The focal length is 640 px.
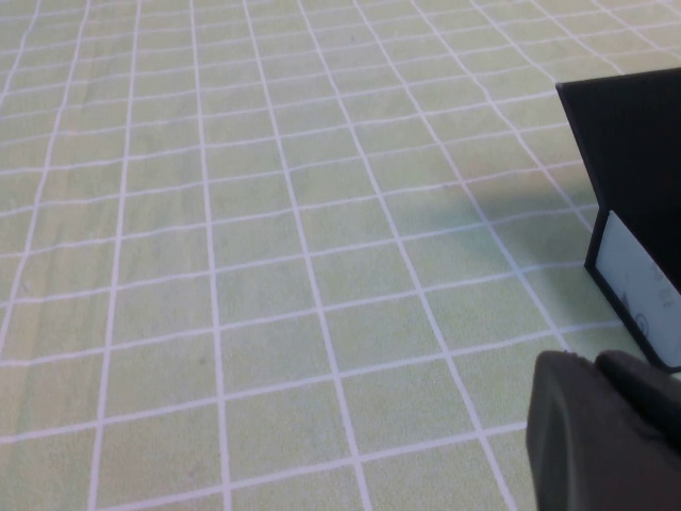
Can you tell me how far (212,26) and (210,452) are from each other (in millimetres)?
411

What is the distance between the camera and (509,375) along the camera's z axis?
0.26m

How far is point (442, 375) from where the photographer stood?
0.26 meters

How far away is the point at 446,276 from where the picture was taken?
30.6 centimetres

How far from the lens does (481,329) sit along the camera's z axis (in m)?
0.28

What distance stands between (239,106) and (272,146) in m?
0.06

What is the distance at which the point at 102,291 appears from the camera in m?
0.31

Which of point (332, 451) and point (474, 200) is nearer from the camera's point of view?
point (332, 451)

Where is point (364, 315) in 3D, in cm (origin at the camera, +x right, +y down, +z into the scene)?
(1.3, 2.3, 29.1)

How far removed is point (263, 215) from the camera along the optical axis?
0.35 meters

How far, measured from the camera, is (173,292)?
309mm

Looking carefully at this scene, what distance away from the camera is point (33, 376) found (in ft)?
0.91

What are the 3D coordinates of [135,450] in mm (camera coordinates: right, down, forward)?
(-76, 71, 247)

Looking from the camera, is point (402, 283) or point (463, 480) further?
point (402, 283)

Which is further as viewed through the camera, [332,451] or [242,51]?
[242,51]

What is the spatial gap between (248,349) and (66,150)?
217 mm

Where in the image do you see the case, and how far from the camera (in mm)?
[633,138], 266 mm

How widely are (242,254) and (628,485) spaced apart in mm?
269
